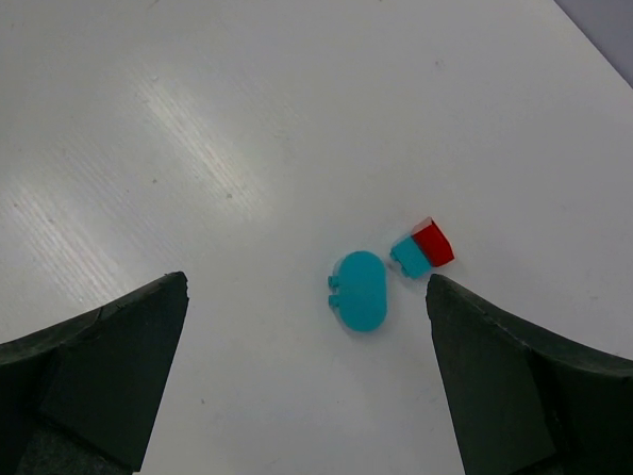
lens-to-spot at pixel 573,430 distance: 63 mm
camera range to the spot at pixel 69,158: 345 mm
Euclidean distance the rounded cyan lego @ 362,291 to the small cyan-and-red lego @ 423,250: 58 mm
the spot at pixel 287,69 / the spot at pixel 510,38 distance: 221 mm
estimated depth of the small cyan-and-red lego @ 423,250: 327 mm
